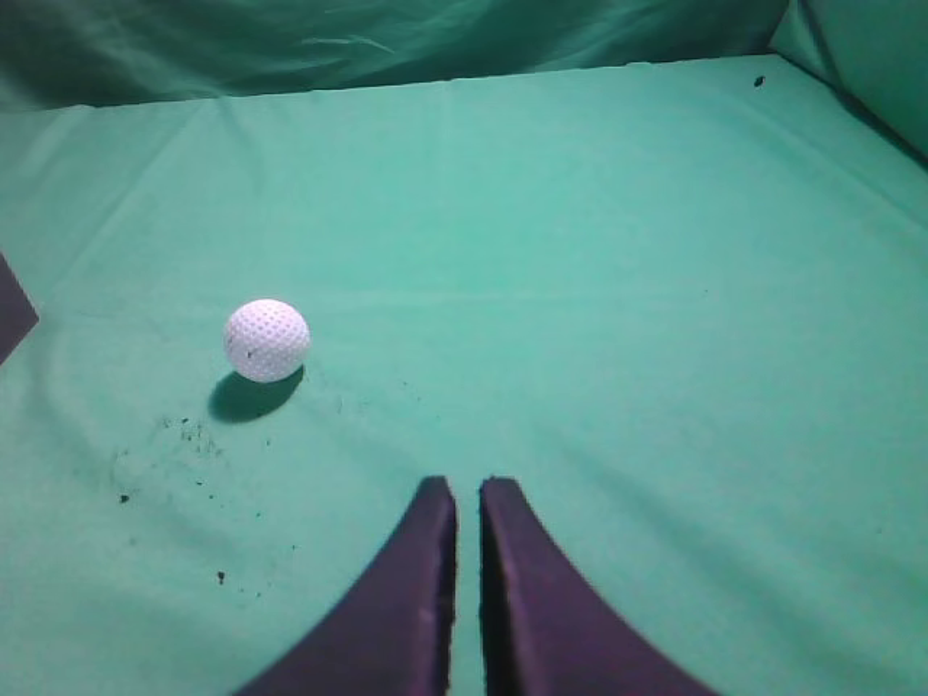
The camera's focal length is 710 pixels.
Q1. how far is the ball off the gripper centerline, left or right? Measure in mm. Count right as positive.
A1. -83

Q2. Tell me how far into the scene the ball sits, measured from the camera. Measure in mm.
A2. 322

